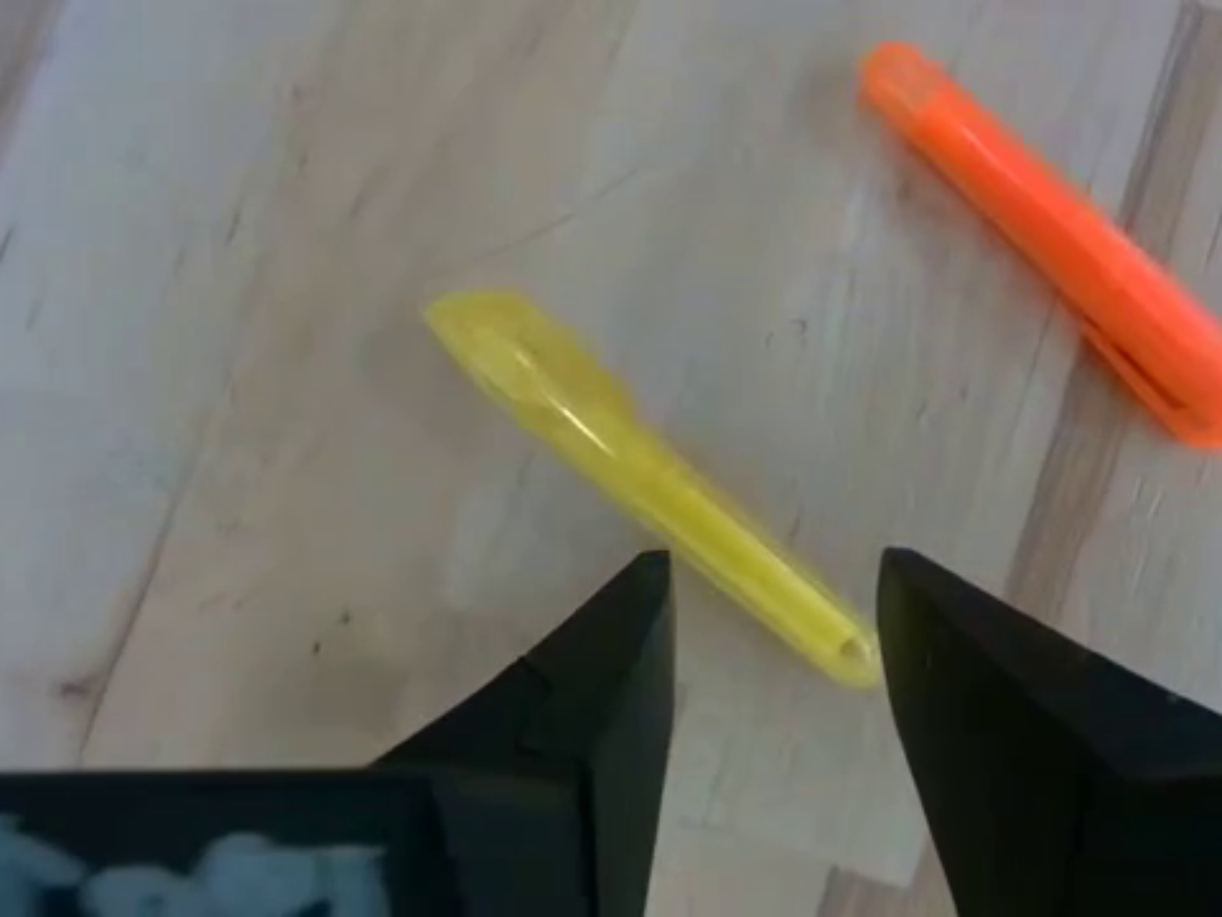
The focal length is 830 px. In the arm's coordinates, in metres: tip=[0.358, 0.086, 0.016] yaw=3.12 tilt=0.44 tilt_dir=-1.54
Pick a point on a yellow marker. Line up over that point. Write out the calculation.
Yellow marker: pixel (642, 485)
Spot straight below the gripper: (787, 582)
Error right in the image ≈ -0.022 m
Error up in the image ≈ 0.015 m
Image right, in the arm's axes = (cos(yaw), sin(yaw)) = (cos(3.12), sin(3.12)) = (-1.000, 0.022)
Image up, in the arm's axes = (-sin(yaw), cos(yaw)) = (-0.022, -1.000)
Move = error right · image right + error up · image up = -0.022 · (-1.000, 0.022) + 0.015 · (-0.022, -1.000) = (0.022, -0.015) m
Target = tip + move = (0.358, 0.086) + (0.022, -0.015) = (0.380, 0.071) m
Distance to move = √(0.022² + (-0.015)²) = 0.027 m
Lined up already (within 0.02 m)? 0.027 ≥ 0.02, so no
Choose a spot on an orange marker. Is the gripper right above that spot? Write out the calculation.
Orange marker: pixel (1075, 255)
Spot straight below the gripper: (787, 582)
Error right in the image ≈ 0.044 m
Error up in the image ≈ 0.050 m
Image right, in the arm's axes = (cos(yaw), sin(yaw)) = (cos(3.12), sin(3.12)) = (-1.000, 0.022)
Image up, in the arm's axes = (-sin(yaw), cos(yaw)) = (-0.022, -1.000)
Move = error right · image right + error up · image up = 0.044 · (-1.000, 0.022) + 0.050 · (-0.022, -1.000) = (-0.045, -0.049) m
Target = tip + move = (0.358, 0.086) + (-0.045, -0.049) = (0.313, 0.037) m
Distance to move = √((-0.045)² + (-0.049)²) = 0.067 m
Lined up (within 0.02 m)? 0.067 ≥ 0.02, so no
